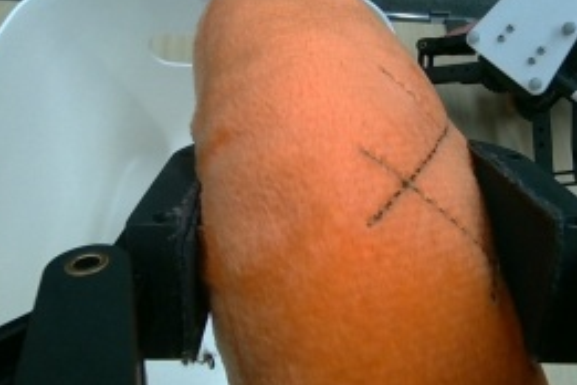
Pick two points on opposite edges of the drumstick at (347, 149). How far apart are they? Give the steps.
Physical size ≈ 4.6 cm
Edge pixels: (202, 188), (450, 123)
Size in pixels = √((450 − 202)² + (188 − 123)²) = 256 px
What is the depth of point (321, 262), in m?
0.068
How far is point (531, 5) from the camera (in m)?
0.262
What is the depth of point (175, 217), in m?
0.072
